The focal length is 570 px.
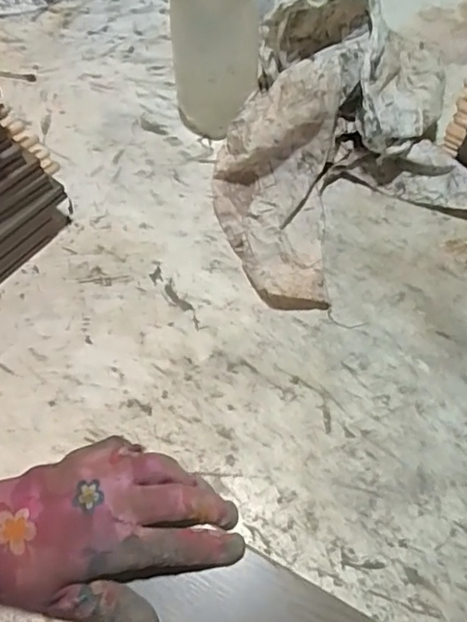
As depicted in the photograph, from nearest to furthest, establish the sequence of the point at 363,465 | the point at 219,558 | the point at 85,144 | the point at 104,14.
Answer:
the point at 219,558 → the point at 363,465 → the point at 85,144 → the point at 104,14

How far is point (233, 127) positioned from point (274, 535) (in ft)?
1.012

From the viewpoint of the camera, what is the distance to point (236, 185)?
487 millimetres

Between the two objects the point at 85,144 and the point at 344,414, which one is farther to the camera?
the point at 85,144

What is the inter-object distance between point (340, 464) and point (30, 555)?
0.673 feet

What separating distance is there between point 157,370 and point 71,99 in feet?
1.018

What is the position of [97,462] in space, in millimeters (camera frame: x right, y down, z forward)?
(-84, 94, 350)

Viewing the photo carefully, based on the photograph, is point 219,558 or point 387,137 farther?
point 387,137

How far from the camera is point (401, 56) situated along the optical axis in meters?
0.516

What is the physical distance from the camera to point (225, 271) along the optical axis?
1.539 ft

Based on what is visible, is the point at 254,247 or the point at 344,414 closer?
the point at 344,414

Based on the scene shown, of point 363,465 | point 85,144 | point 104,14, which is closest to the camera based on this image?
point 363,465

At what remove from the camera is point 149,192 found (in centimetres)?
51.3

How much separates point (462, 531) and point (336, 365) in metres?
0.142

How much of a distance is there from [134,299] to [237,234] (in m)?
0.099

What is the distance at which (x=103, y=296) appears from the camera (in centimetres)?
46.2

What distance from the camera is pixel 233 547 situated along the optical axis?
336 mm

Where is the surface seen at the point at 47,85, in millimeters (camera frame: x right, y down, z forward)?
(-185, -224, 583)

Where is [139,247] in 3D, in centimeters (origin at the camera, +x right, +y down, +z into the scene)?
(-7.9, -5.3, 48.5)

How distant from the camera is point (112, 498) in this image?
332mm

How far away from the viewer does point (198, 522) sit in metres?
0.348

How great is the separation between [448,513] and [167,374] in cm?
22.0

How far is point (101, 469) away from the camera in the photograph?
345mm
